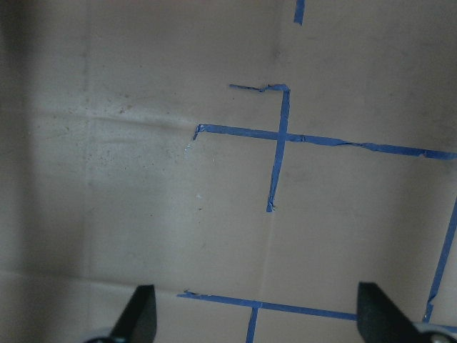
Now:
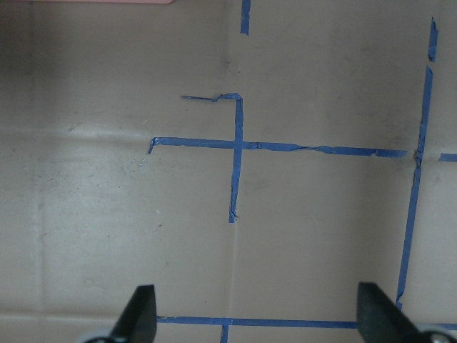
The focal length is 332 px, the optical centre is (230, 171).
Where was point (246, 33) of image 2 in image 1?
[300, 23]
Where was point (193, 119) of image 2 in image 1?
[239, 108]
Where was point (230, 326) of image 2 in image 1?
[259, 309]
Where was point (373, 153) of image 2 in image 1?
[422, 154]
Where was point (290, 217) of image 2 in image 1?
[328, 212]
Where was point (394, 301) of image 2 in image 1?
[426, 302]
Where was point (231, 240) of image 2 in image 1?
[267, 229]
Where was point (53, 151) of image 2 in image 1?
[104, 131]
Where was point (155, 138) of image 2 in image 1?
[200, 125]
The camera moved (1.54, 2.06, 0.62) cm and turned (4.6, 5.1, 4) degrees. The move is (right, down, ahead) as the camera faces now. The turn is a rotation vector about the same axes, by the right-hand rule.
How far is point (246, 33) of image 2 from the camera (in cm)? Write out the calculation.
Same point in image 1: (300, 23)
Lens distortion: small
Without the rotation = (300, 23) rotated by (-4.6, -5.1, -4) degrees = (259, 52)
Shift in y = 52 - 33 = 19 px
Pixels from centre = 52 - 171 = -119 px
Depth = (focal length · move down - pixels from centre · move ahead) / shift = (332 · 2.06 - (-119) · 0.62) / 19 = (683.92 - (-73.78)) / 19 = 757.7 / 19 = 39.9 cm
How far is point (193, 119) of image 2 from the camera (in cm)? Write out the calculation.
Same point in image 1: (239, 108)
Lens distortion: small
Without the rotation = (239, 108) rotated by (-4.6, -5.1, -4) degrees = (206, 136)
Shift in y = 136 - 119 = 17 px
Pixels from centre = 136 - 171 = -35 px
Depth = (focal length · move down - pixels from centre · move ahead) / shift = (332 · 2.06 - (-35) · 0.62) / 17 = (683.92 - (-21.7)) / 17 = 705.62 / 17 = 41.5 cm
